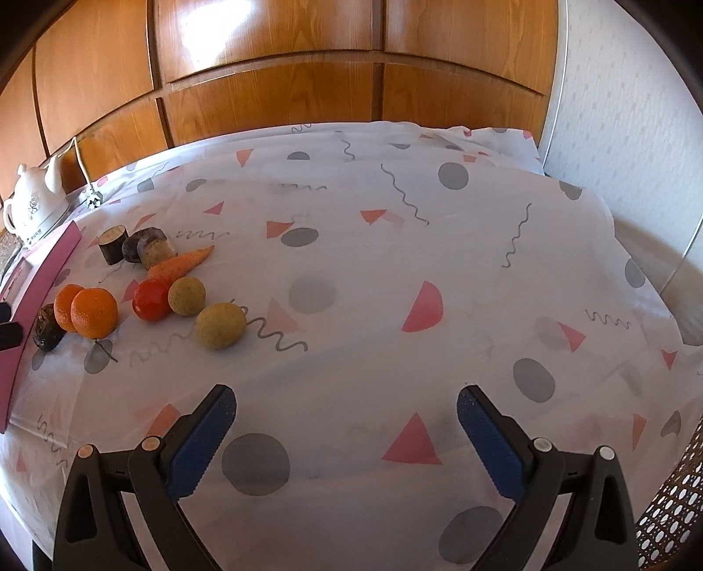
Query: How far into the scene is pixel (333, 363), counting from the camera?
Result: 0.134m
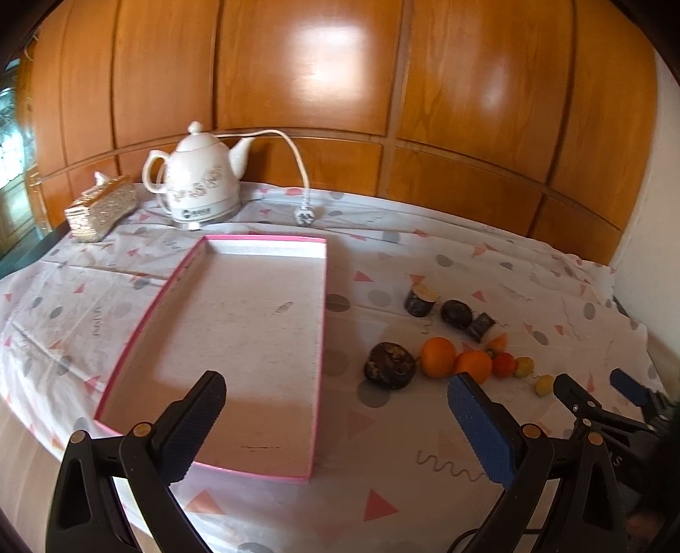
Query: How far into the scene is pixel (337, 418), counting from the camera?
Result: 0.194m
